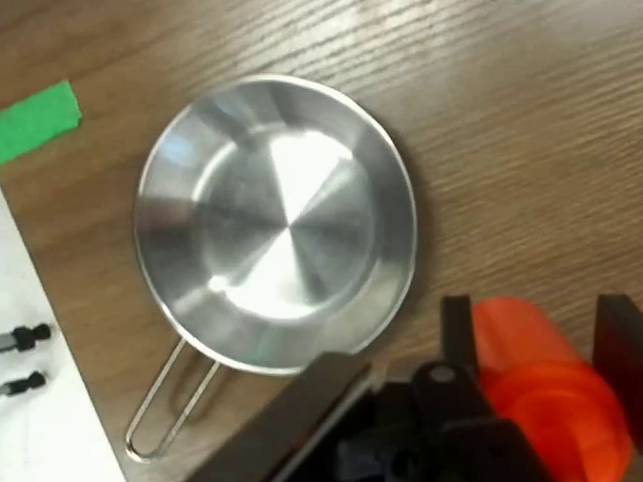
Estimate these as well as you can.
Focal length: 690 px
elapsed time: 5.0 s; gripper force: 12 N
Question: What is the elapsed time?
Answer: 5.0 s

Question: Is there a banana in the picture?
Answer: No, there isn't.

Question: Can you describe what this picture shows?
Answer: A shiny metal pan with a wire handle sits on a wood-grain surface, with a dark gripper and a bright orange-red object in the lower right, and a strip of green tape and a white area at the left.

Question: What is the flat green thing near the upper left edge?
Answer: A piece of green tape

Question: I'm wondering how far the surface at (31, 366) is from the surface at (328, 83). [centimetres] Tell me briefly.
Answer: My estimate is 103.7 cm.

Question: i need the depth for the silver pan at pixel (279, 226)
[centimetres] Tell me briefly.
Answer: Depth: 34.9 cm.

